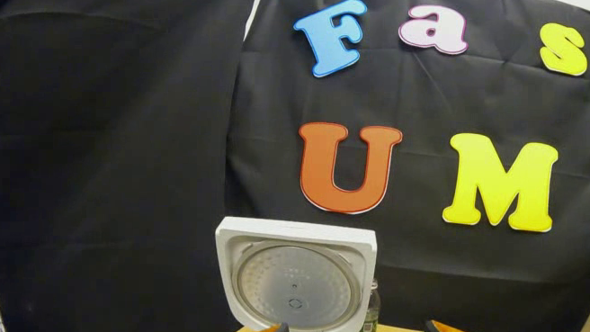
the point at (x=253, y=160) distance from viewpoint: 92.8 centimetres
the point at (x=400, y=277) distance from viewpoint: 70.8 centimetres
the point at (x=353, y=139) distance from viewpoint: 83.0 centimetres
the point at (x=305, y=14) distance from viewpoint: 94.0 centimetres
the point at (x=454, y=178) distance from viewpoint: 69.2 centimetres
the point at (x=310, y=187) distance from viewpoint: 86.6 centimetres
